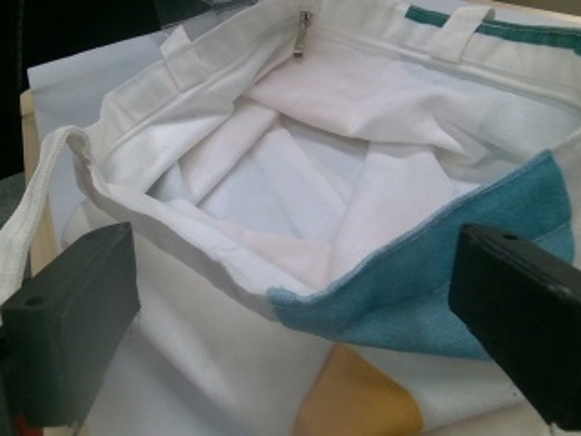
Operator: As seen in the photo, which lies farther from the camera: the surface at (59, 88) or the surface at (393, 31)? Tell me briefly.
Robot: The surface at (59, 88) is more distant.
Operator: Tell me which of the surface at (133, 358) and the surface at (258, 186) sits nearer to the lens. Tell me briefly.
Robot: The surface at (133, 358) is nearer.
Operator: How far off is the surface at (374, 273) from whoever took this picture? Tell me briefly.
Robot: Maybe 10.7 centimetres.
